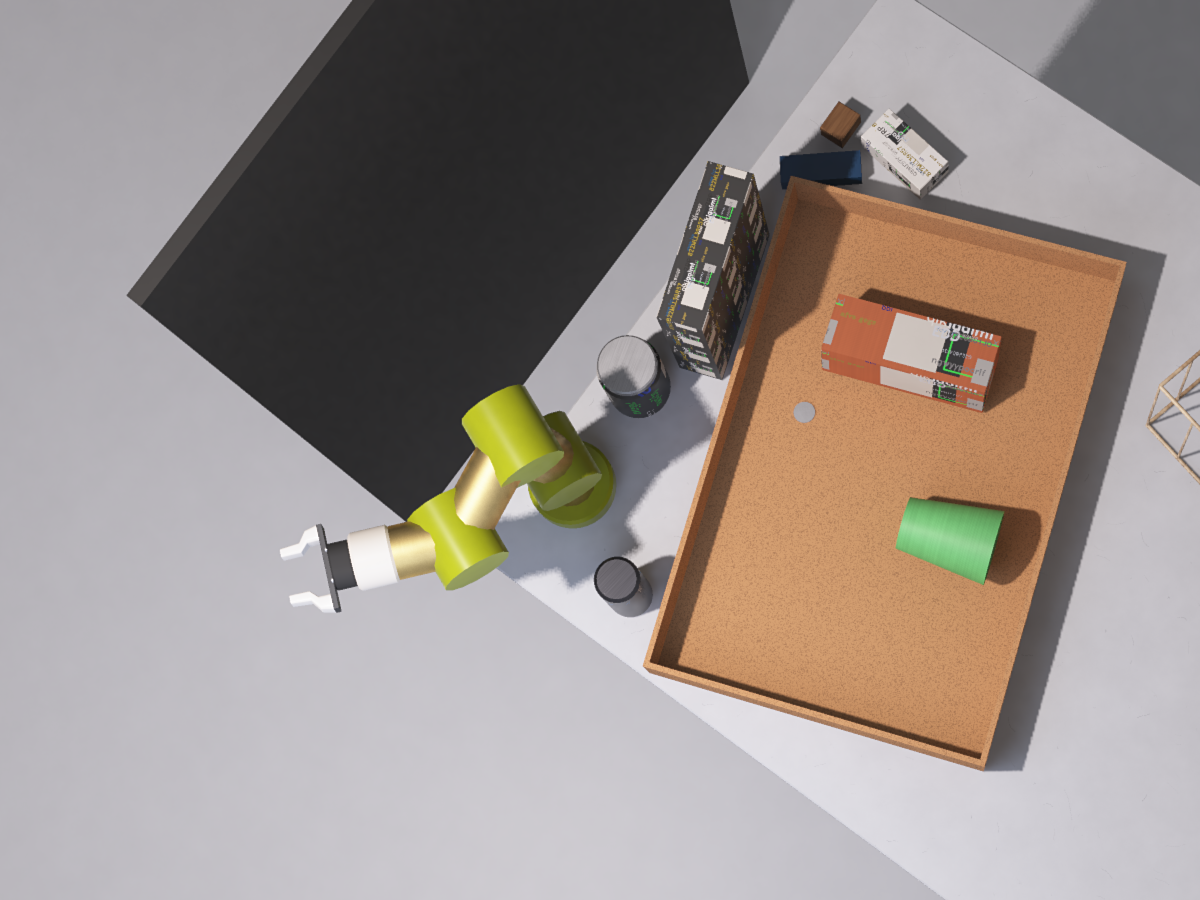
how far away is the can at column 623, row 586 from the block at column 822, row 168 0.57 m
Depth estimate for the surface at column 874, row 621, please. 3.10 m
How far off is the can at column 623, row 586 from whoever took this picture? 3.01 m
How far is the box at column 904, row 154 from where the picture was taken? 3.16 m
